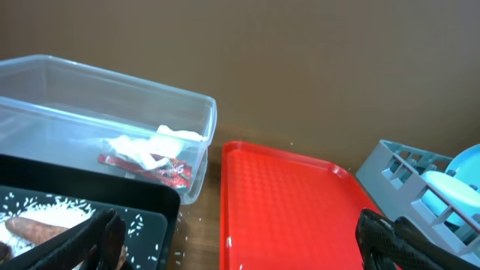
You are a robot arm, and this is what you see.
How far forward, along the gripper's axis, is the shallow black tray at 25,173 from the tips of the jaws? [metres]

0.17 m.

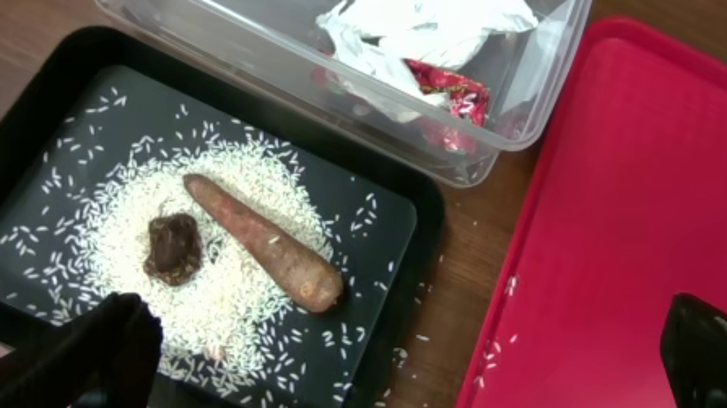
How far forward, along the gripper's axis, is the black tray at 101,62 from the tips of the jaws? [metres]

0.27 m.

